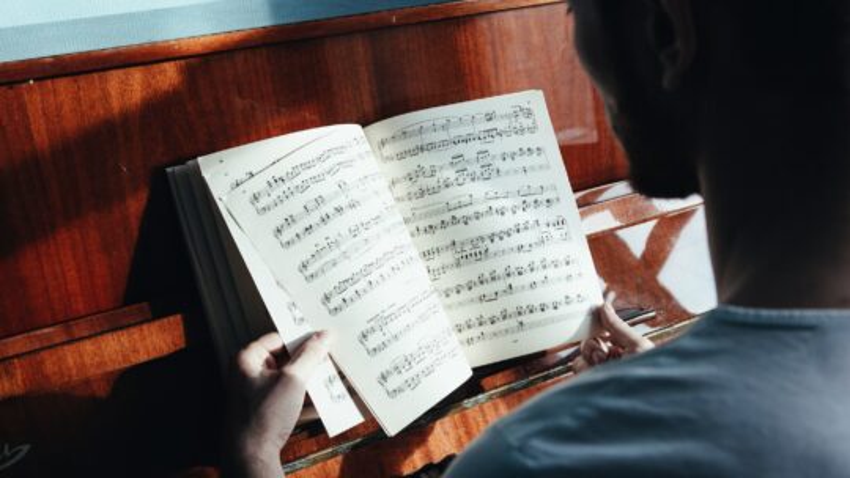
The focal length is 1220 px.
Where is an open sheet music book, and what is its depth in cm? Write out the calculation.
Location: (395, 249)
Edge pixels: (191, 255), (584, 242)
Apparent size = sqrt((584 - 191)^2 + (255 - 242)^2) = 393 px
Actual size ≈ 41.8 cm
Depth = focal length * actual size / apparent size = 1220 * 41.8 / 393 = 129.8 cm
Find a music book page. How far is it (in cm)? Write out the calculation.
Location: (353, 271)
Edge pixels: (287, 158), (428, 406)
Apparent size = sqrt((428 - 287)^2 + (406 - 158)^2) = 285 px
Actual size ≈ 29.8 cm
Depth = focal length * actual size / apparent size = 1220 * 29.8 / 285 = 127.6 cm
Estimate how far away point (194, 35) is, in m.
1.278
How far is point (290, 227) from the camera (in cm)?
124.8
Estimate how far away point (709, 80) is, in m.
0.980
